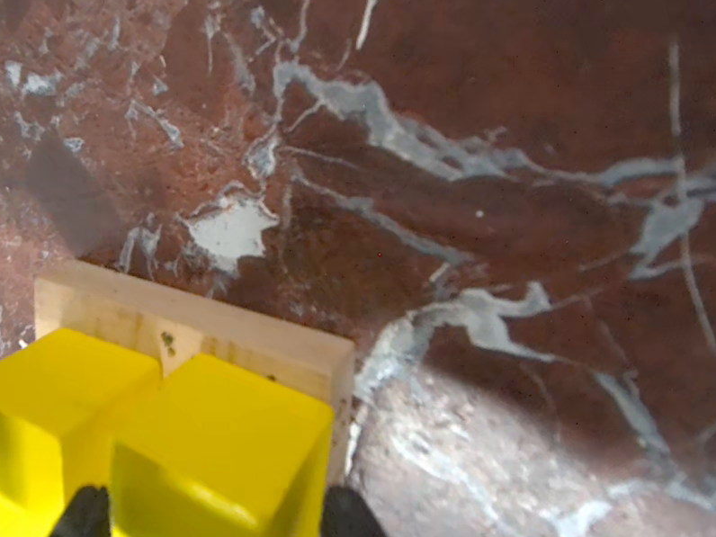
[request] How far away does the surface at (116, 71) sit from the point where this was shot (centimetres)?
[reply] 12.7 cm
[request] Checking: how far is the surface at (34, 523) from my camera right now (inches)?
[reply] 4.2 in
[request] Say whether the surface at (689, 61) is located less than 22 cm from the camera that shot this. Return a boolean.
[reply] true
